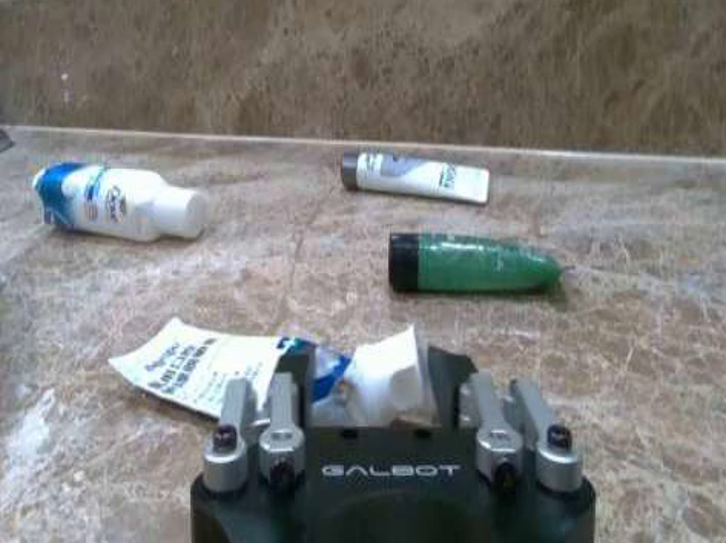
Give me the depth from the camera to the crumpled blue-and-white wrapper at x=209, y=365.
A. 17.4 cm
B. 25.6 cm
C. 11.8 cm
B. 25.6 cm

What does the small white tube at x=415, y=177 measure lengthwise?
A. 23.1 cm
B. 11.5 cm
B. 11.5 cm

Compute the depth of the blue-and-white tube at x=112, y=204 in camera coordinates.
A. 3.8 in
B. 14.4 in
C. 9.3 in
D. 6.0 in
B. 14.4 in

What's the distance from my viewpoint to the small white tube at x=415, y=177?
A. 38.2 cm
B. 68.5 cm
A. 38.2 cm

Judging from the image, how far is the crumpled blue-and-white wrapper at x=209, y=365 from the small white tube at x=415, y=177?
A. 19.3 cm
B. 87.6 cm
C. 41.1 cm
A. 19.3 cm

